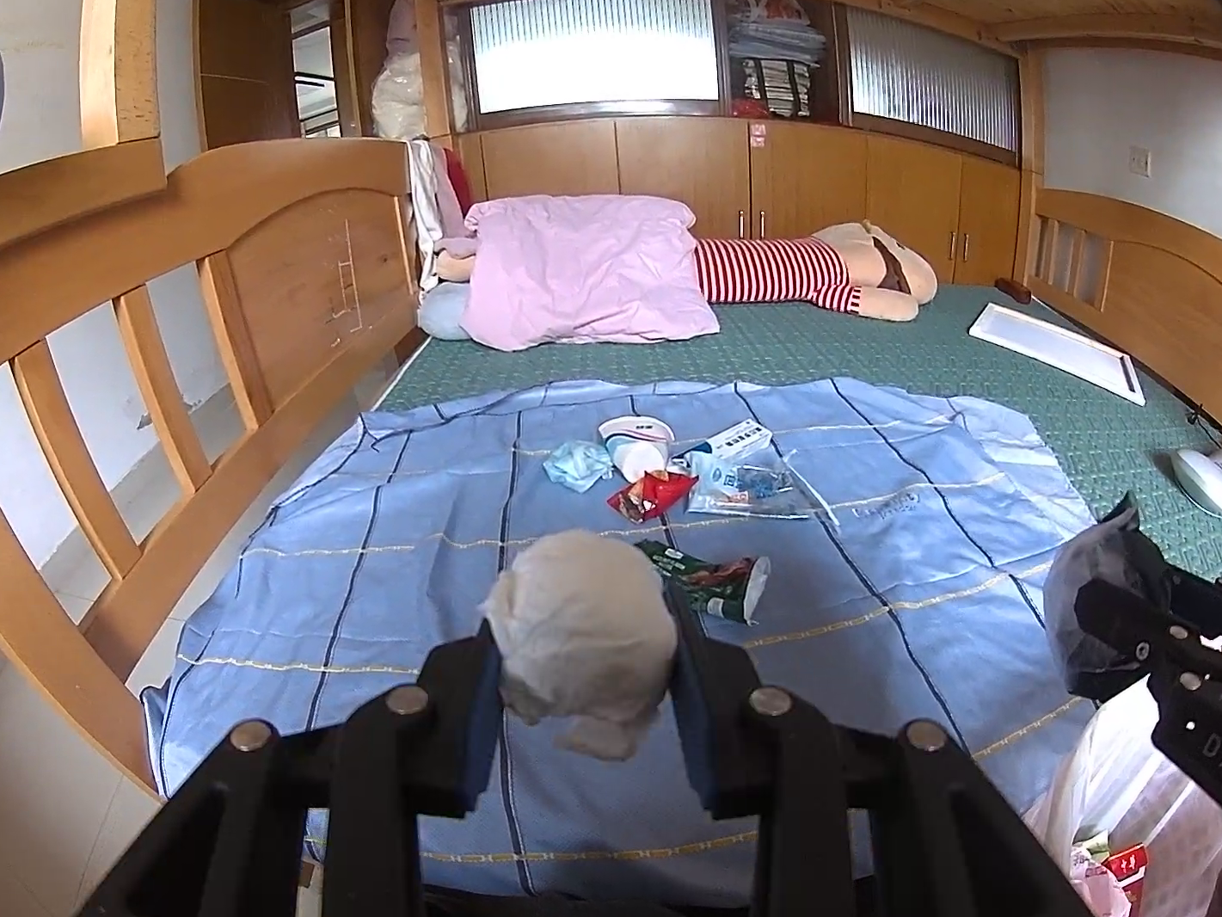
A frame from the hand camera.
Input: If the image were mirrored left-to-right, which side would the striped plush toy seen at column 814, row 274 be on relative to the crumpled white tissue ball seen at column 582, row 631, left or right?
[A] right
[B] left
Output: B
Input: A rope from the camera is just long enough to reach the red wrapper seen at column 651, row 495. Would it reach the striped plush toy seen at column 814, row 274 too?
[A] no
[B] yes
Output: A
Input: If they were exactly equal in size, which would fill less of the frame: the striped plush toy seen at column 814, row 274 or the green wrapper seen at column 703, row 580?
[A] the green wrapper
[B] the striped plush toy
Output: B
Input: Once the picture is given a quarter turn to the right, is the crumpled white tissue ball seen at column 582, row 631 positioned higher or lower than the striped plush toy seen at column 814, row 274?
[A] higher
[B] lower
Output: A
